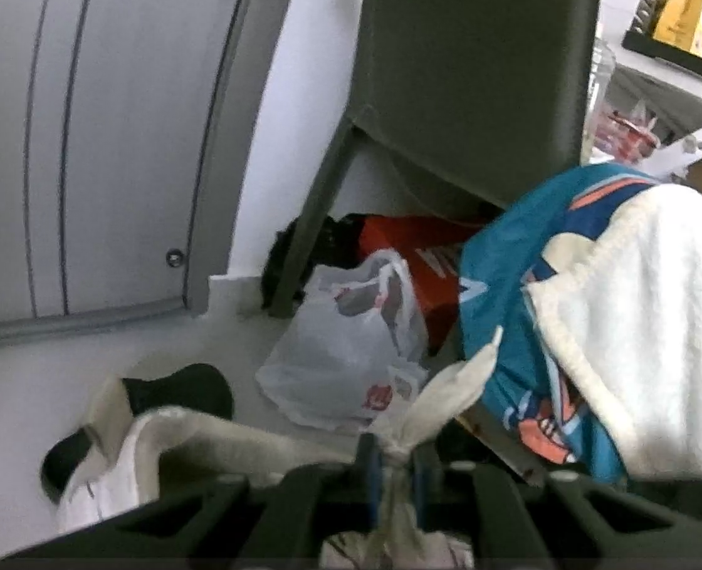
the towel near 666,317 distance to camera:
25.3 centimeters.
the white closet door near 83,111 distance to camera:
51.7 centimeters.
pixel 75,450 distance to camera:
44.0 centimeters.
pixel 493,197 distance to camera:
46.7 centimeters.
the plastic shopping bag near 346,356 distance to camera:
57.0 centimeters.
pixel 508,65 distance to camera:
40.5 centimeters.
